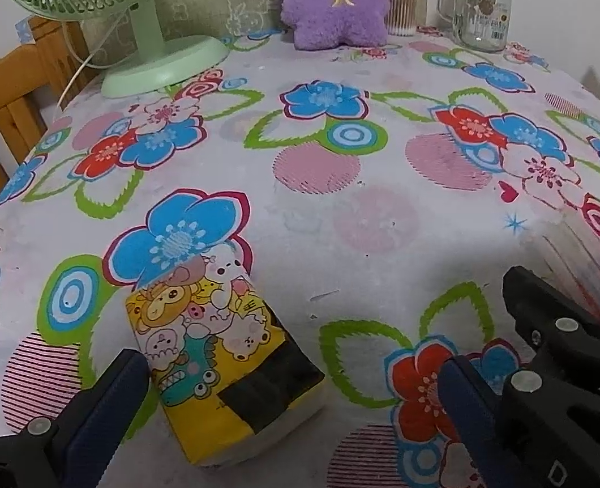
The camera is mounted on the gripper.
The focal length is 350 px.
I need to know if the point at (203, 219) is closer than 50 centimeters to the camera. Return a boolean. True
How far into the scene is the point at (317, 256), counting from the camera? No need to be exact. Roughly 16 centimeters.
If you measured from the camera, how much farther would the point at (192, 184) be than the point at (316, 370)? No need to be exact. Roughly 11 centimeters.
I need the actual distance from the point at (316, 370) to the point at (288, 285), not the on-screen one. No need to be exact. Roughly 6 centimeters.
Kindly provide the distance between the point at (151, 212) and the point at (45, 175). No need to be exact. Roughly 16 centimeters.
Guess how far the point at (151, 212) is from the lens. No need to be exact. Roughly 20 centimeters.
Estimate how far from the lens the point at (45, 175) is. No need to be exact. Roughly 25 centimeters.
